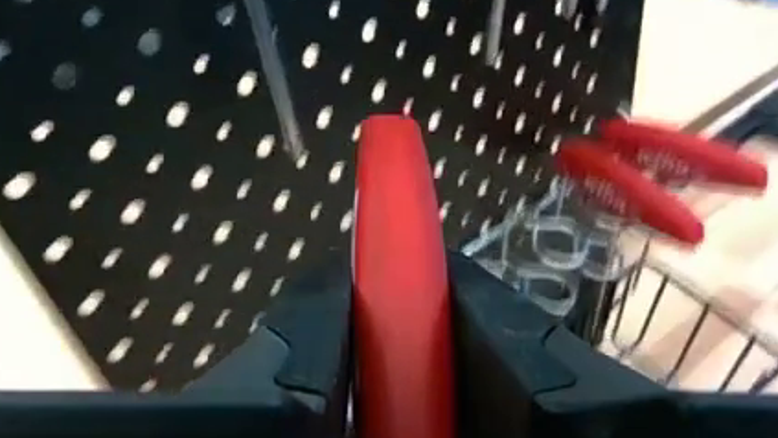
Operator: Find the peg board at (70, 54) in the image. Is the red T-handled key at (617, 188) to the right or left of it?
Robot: right
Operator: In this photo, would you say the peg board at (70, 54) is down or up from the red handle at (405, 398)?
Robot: up
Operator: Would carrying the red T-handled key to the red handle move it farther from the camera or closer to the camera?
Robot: closer
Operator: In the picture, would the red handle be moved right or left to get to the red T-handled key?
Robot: right
